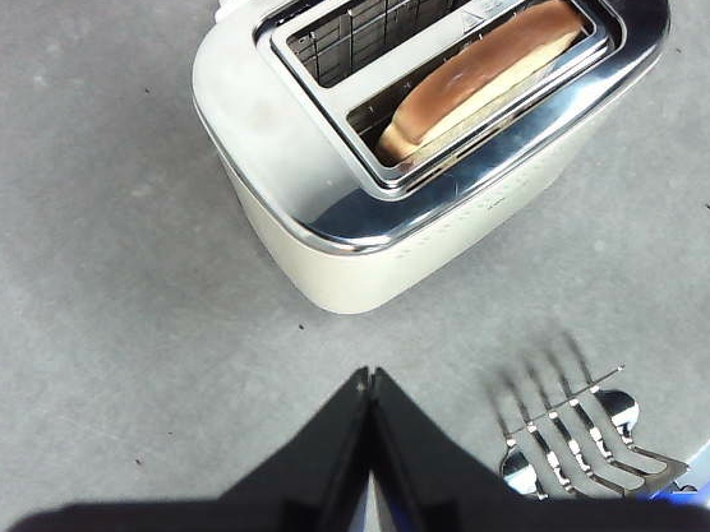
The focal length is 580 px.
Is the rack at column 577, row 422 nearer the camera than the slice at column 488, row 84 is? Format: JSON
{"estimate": false}
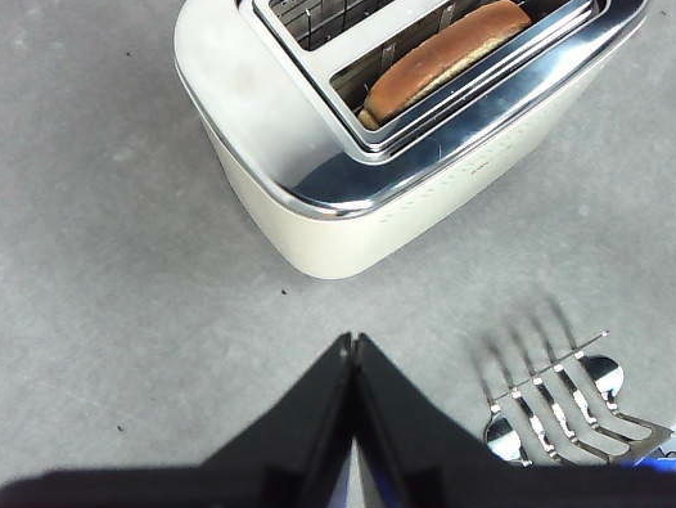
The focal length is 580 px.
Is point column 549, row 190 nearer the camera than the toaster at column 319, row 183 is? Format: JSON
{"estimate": false}
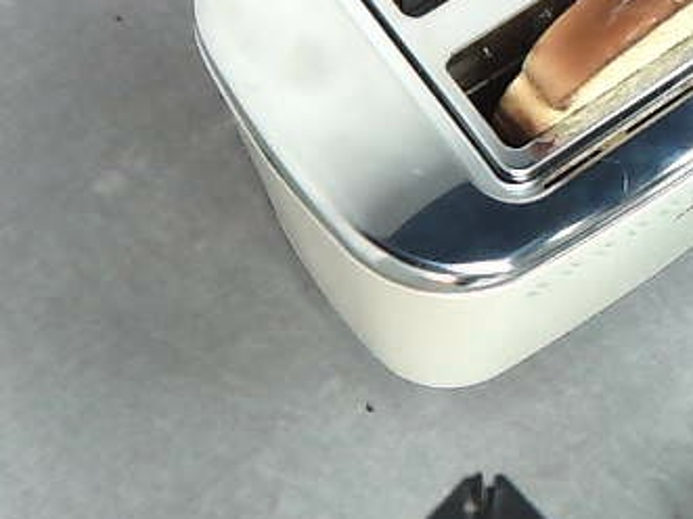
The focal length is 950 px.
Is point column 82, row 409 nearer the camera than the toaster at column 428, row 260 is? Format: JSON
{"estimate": false}
